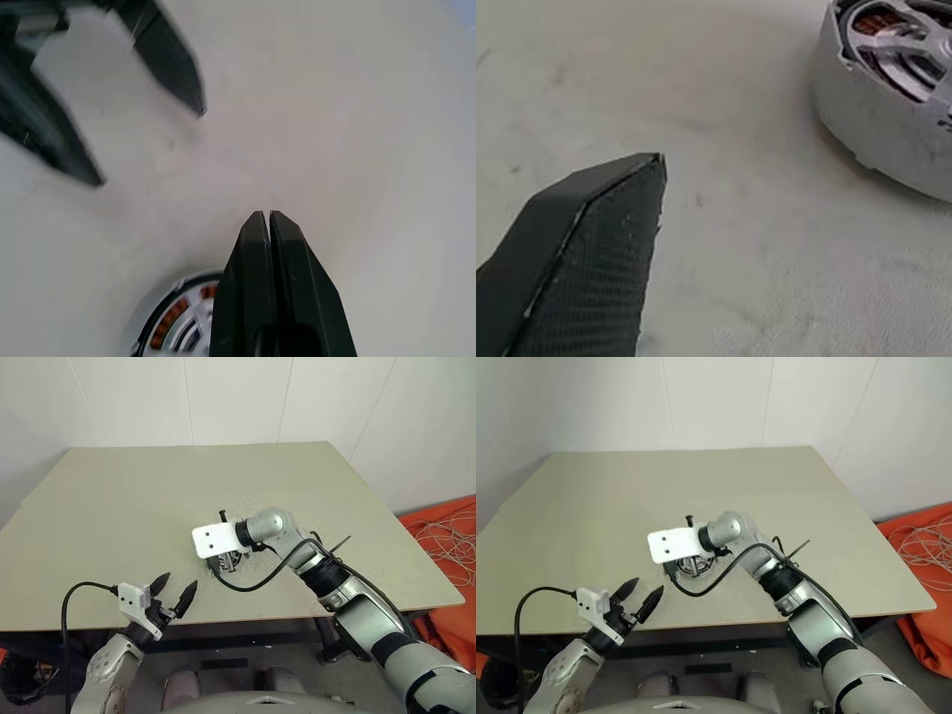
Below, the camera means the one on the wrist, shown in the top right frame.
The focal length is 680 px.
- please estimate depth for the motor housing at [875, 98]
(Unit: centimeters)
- 17.6 cm.
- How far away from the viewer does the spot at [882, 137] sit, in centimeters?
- 17.9 cm.
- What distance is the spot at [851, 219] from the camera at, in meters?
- 0.177 m.
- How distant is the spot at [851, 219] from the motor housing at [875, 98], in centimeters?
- 3.2 cm.
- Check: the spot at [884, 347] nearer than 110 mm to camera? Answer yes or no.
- No.
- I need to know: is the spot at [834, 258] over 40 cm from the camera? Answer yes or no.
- No.
